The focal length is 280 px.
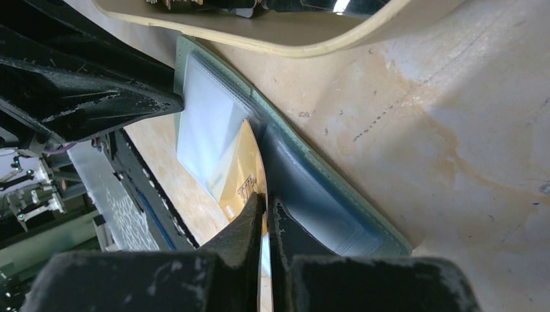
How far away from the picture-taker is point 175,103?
17.3 cm

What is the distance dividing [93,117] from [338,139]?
15.9 cm

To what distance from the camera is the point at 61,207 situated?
2802 mm

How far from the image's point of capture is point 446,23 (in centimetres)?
7.6

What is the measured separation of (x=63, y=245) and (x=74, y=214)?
0.533 m

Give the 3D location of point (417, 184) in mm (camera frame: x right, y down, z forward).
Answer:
(50, 9, 99)

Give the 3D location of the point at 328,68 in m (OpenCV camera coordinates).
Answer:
(0.021, -0.034, 0.108)

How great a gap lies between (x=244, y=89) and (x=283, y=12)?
4.4 centimetres

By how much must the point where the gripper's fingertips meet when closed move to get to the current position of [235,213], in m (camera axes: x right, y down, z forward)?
(-0.022, 0.015, 0.032)

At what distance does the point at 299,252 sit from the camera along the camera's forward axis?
0.073 meters

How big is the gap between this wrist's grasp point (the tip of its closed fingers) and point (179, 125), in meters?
0.085

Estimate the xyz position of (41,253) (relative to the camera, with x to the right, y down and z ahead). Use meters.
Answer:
(-3.862, 1.579, 4.571)

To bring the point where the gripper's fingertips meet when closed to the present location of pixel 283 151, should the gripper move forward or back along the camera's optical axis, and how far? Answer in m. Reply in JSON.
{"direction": "back", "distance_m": 0.020}

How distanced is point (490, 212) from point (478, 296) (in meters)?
0.034

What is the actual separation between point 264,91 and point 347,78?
0.048 metres

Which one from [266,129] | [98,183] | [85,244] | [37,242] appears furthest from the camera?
[85,244]

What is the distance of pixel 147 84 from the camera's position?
0.162m

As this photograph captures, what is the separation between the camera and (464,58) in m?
0.076

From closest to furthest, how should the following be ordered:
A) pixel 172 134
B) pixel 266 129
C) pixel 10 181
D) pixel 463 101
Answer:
pixel 463 101 < pixel 266 129 < pixel 172 134 < pixel 10 181

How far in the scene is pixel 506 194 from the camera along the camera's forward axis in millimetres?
80

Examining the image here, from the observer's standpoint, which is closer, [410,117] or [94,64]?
[410,117]

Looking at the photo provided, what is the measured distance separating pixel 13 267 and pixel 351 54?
615.1 cm

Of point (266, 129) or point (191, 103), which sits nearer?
point (266, 129)

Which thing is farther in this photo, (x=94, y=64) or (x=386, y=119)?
(x=94, y=64)

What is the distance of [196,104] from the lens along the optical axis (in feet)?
0.550

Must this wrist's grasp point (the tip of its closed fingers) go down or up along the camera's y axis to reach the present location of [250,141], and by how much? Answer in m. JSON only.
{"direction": "up", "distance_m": 0.029}

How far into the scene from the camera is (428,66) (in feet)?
0.272
